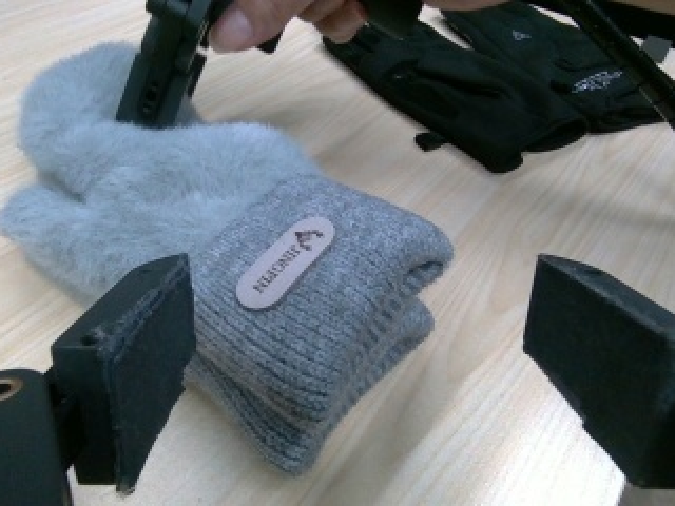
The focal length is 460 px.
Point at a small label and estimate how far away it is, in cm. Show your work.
Location: (273, 277)
Edges: (270, 248), (300, 275)
Span in the image = sqrt((300 - 270)^2 + (275 - 248)^2) = 40 px
Real span: about 1.2 cm
Depth = focal length * real span / span in the image = 460 * 1.2 / 40 = 13.8 cm
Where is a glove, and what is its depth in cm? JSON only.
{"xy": [209, 192], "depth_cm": 17.5}
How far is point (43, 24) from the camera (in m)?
0.374
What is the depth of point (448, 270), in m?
0.222
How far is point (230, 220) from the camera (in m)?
0.163
